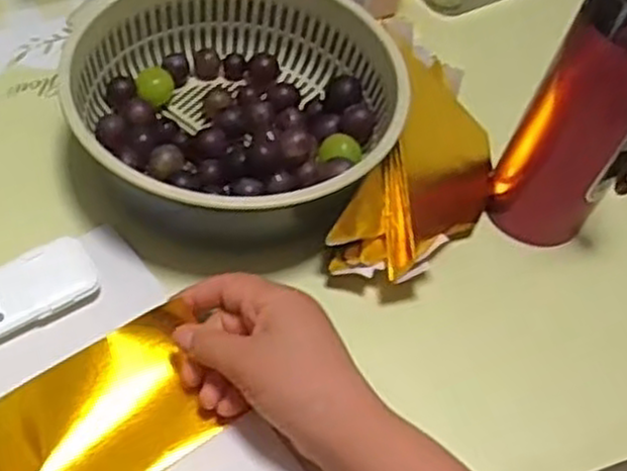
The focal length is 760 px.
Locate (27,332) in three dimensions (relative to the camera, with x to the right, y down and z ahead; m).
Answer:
(-0.174, 0.059, 0.445)

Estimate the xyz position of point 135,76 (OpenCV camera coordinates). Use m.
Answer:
(-0.136, -0.122, 0.572)

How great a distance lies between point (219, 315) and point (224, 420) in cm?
6.1

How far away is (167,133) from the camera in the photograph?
1.775ft

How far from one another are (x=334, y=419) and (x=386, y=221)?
168mm

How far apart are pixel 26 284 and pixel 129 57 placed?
0.207 m

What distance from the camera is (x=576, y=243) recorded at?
56.4 centimetres

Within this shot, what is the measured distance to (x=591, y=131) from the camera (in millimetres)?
481

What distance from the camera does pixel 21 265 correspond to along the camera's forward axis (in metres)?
0.459

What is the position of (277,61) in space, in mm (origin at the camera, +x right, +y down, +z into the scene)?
(-31, -136, 606)

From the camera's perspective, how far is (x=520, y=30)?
758mm

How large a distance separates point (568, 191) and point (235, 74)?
10.09 inches

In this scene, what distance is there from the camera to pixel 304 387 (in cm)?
37.7

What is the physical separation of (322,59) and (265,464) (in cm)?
31.7

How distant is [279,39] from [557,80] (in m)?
0.219

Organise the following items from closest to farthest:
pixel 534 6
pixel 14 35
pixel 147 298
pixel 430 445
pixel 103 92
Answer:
pixel 430 445 → pixel 147 298 → pixel 103 92 → pixel 14 35 → pixel 534 6

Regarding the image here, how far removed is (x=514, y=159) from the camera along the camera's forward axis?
530 mm

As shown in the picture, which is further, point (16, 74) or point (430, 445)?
point (16, 74)

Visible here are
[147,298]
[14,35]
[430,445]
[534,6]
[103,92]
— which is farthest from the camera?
[534,6]

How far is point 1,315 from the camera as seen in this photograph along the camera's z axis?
438 mm

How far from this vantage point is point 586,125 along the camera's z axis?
482 millimetres

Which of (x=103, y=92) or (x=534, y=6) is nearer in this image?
(x=103, y=92)
